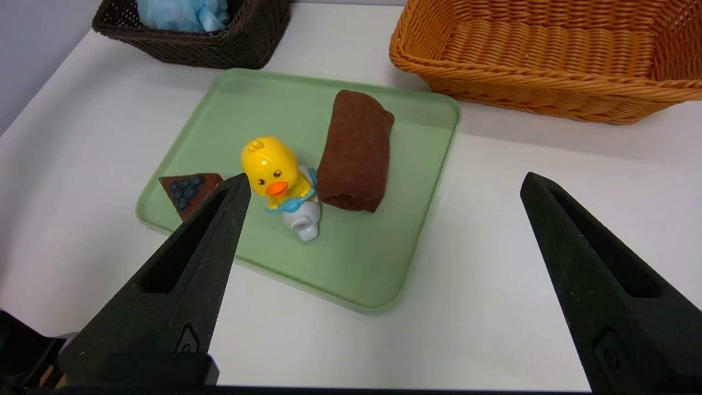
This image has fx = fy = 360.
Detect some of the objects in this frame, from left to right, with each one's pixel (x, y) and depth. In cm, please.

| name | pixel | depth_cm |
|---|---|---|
| blueberry cake slice | [186, 192] | 41.2 |
| dark brown wicker basket | [251, 36] | 48.9 |
| yellow duck toy | [272, 171] | 32.2 |
| brown rolled towel | [352, 171] | 35.3 |
| green tray | [357, 260] | 37.6 |
| orange wicker basket | [611, 61] | 39.6 |

